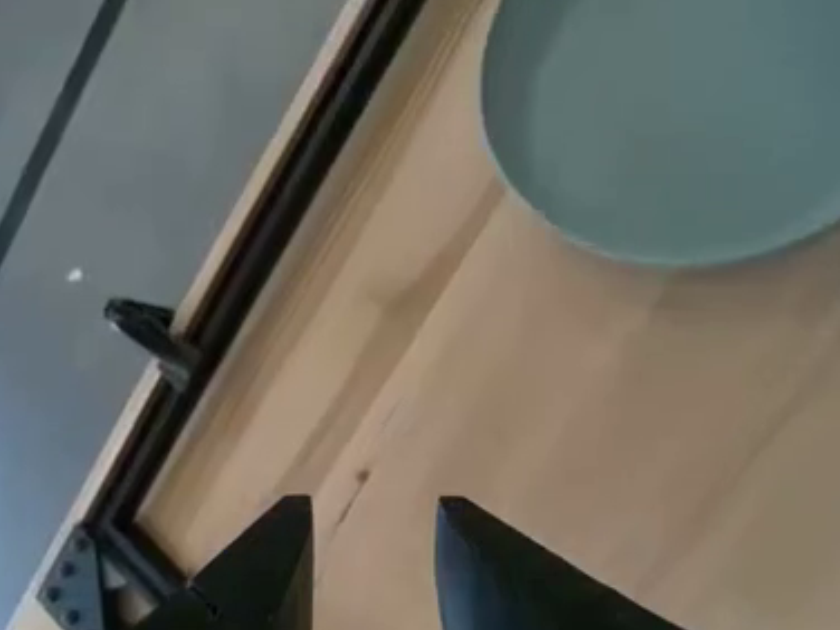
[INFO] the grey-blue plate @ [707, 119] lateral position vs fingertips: 15.9 cm to the right
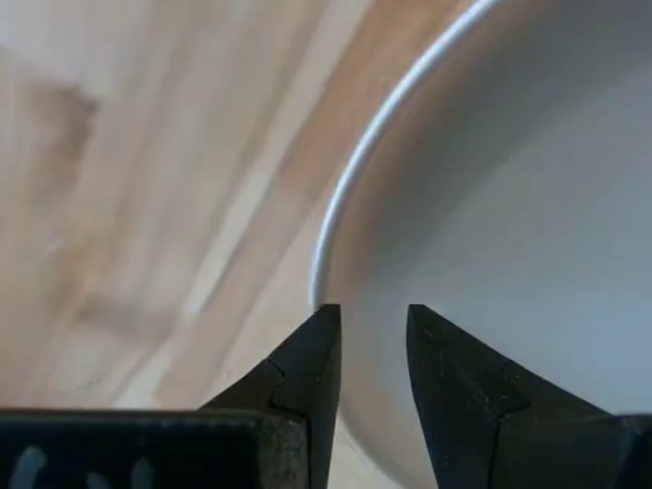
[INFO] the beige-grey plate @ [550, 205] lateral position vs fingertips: 4.4 cm to the right
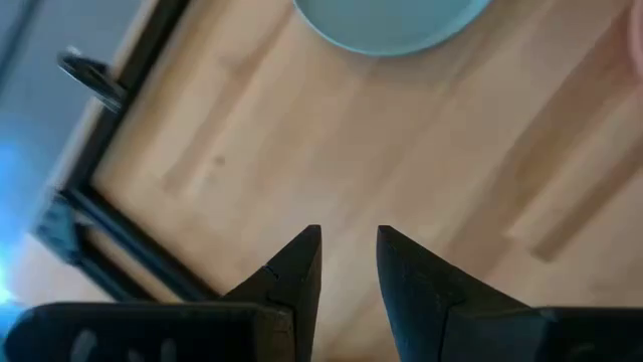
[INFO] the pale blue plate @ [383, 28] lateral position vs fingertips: 4.1 cm to the right
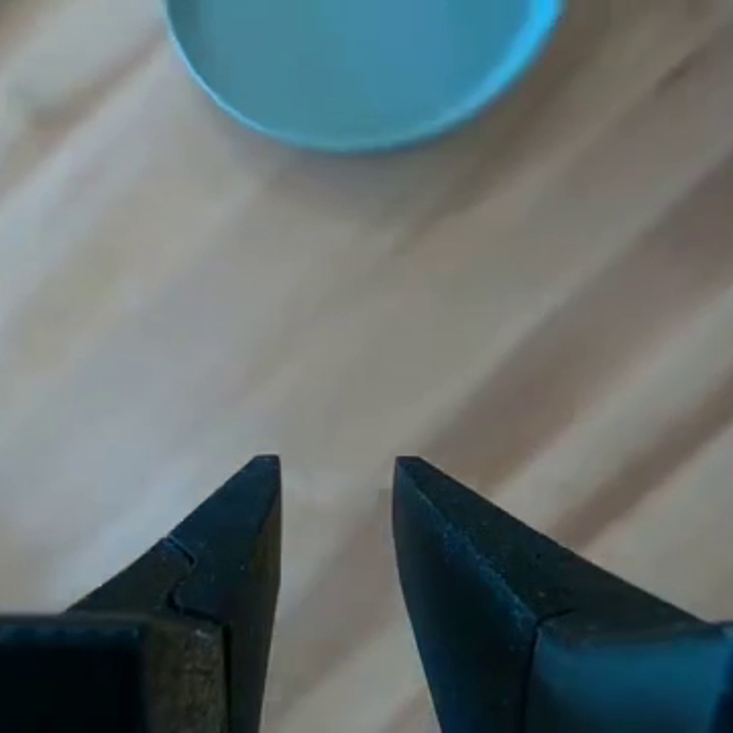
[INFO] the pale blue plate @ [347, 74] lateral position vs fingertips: 1.9 cm to the right
